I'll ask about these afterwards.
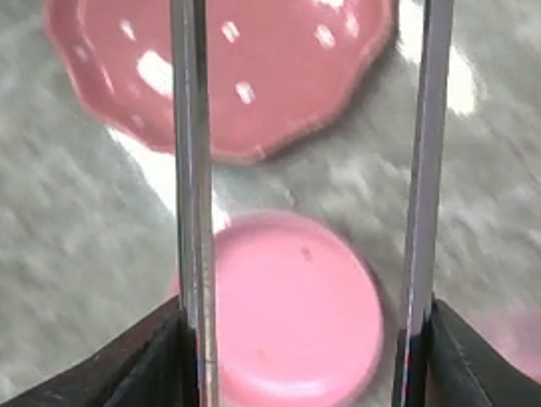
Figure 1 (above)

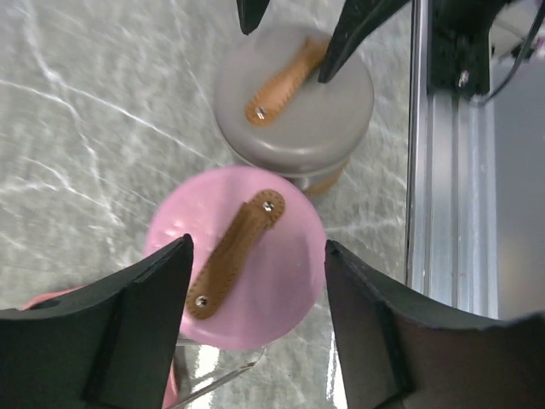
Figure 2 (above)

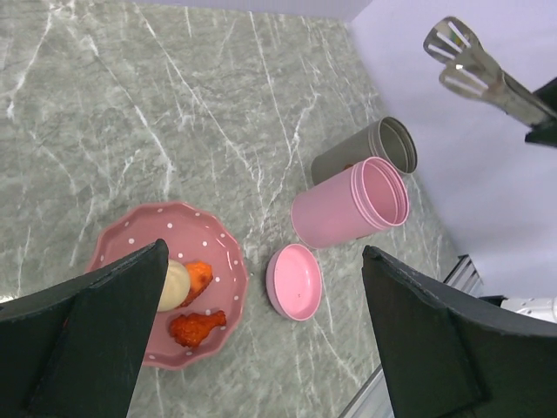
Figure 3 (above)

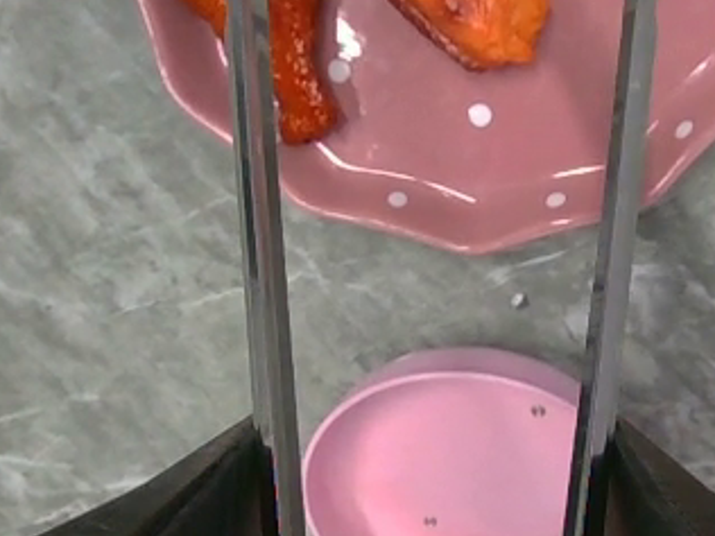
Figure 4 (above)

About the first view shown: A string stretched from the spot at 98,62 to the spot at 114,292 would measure 13 centimeters.
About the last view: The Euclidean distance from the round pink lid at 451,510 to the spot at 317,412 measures 6 centimeters.
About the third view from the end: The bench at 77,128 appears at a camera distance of 38 centimeters.
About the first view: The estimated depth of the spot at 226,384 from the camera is 43 centimeters.
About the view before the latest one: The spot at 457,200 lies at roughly 89 centimeters from the camera.
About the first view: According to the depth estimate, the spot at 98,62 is 45 centimeters from the camera.
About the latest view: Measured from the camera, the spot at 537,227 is 25 centimeters away.
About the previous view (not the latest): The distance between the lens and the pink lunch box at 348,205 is 48 centimeters.
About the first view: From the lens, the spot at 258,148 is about 41 centimeters away.
